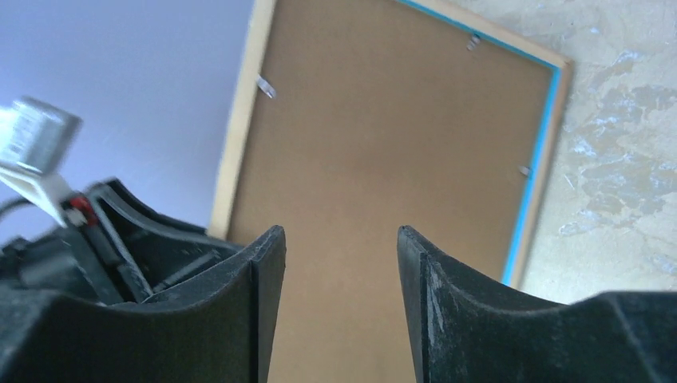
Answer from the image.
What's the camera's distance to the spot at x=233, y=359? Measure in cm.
7.8 centimeters

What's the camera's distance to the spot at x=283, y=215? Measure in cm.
29.0 centimeters

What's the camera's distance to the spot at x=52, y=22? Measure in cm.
45.6 centimeters

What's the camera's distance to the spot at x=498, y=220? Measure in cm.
37.3 centimeters

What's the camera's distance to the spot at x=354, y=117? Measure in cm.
30.9 centimeters

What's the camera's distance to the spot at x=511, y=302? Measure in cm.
6.7 centimeters

